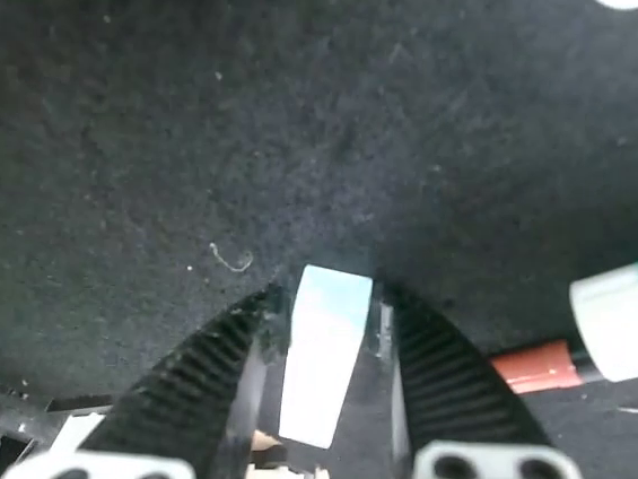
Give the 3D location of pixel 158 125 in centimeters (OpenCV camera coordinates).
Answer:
(-3.1, -2.2, 9.9)

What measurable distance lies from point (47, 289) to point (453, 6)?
0.132 meters

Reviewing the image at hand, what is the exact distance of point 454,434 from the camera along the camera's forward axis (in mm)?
84

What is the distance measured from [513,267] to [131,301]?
10.1 centimetres

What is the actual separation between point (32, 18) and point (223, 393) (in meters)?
0.074

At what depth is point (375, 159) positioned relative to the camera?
9.5 centimetres

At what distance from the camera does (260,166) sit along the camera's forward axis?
3.99 inches

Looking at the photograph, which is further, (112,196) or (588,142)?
(112,196)

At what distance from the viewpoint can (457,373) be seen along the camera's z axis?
0.097m

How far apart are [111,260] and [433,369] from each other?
85 mm

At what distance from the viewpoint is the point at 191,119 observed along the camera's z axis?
3.80 inches

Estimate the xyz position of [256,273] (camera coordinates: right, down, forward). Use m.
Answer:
(-0.015, 0.009, 0.127)

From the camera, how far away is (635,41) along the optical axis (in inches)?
2.81

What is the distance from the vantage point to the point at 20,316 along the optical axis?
0.166 m

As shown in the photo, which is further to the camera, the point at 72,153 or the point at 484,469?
the point at 72,153

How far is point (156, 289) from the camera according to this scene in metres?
0.139

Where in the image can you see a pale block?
(322, 365)
